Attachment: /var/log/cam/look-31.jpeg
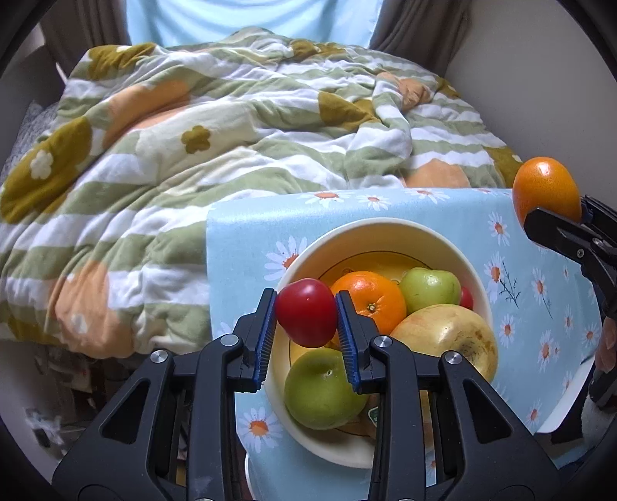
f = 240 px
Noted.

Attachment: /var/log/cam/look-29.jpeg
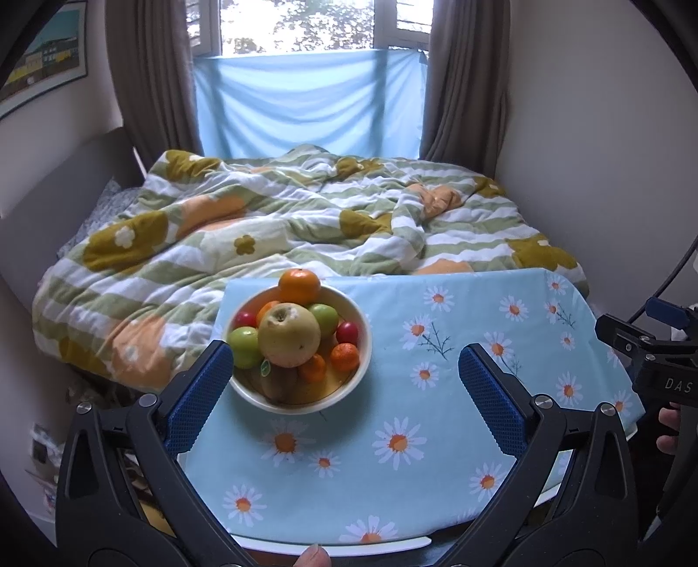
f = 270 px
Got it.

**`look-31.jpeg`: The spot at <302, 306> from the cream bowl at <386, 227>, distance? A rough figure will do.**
11 cm

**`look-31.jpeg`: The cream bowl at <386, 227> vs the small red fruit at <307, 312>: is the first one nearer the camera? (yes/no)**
no

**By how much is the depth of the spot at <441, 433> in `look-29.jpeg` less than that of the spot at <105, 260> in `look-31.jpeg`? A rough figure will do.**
7 cm

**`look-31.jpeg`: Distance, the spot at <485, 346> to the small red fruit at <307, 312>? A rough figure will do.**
9 cm

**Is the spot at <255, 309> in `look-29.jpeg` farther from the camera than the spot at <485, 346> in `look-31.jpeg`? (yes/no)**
yes

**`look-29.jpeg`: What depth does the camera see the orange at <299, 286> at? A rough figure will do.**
35 cm

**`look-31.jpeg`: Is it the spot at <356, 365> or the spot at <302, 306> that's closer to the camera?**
the spot at <356, 365>

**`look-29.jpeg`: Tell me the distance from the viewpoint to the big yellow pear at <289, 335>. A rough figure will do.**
26 cm

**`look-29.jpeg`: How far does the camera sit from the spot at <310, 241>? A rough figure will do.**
81 cm

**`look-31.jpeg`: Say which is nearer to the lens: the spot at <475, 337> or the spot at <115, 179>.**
the spot at <475, 337>

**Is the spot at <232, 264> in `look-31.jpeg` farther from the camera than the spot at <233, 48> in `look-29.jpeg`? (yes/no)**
no

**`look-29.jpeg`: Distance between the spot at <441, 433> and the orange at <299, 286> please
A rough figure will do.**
26 cm

